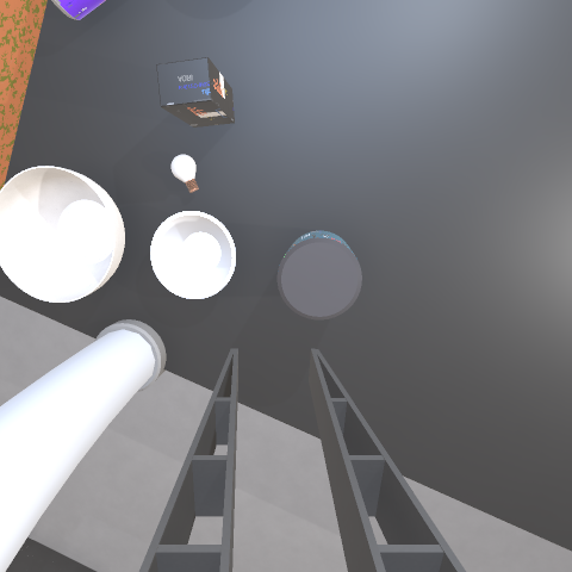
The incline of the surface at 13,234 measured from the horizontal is 73°.
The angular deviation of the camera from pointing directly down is 12°.
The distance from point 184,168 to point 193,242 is 83 millimetres.
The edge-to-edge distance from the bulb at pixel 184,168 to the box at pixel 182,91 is 31 millimetres.
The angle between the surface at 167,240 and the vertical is 30°.
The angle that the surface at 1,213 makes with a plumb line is 5°.
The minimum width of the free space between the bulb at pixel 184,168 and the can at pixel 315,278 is 121 millimetres.
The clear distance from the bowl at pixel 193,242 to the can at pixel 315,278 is 51 millimetres.
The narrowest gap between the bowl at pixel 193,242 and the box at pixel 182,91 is 91 millimetres.
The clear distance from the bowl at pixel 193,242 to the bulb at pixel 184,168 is 28 millimetres.
